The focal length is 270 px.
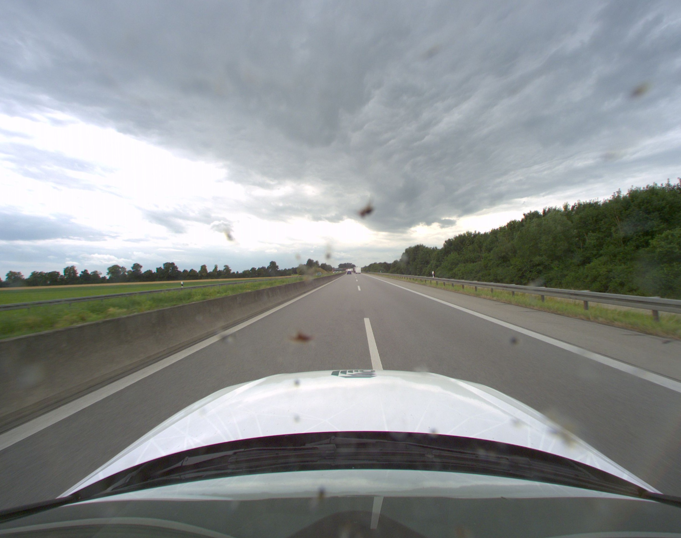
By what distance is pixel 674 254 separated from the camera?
22.2 meters

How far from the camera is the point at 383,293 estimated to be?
17027mm

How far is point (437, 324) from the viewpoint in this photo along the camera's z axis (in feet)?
23.8

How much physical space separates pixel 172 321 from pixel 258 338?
1751 mm

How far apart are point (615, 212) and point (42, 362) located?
45.8 metres

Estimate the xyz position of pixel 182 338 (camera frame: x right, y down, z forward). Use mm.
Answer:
(-3324, 1452, 5799)

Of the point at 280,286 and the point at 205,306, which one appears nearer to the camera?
the point at 205,306

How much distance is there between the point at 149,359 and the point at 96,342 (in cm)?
93

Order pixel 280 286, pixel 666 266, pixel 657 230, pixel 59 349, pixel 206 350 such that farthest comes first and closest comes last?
pixel 657 230
pixel 666 266
pixel 280 286
pixel 206 350
pixel 59 349

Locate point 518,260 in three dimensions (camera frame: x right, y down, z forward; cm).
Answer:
(3020, -146, 4435)

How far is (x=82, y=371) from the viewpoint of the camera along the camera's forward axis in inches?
149

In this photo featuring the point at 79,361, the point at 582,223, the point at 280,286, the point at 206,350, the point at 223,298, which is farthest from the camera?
the point at 582,223

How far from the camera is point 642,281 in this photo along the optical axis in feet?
78.4

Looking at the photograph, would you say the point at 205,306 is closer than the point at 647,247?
Yes

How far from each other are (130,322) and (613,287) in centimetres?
3841

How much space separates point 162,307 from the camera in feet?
19.1

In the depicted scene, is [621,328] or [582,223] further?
[582,223]

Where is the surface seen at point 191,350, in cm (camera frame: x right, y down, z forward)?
(-292, 158, 538)

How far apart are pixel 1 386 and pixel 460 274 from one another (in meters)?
69.8

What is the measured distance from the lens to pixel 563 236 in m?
35.2

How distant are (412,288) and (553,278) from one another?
2688 centimetres

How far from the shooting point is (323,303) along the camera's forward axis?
12.4 meters

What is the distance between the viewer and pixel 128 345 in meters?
4.62
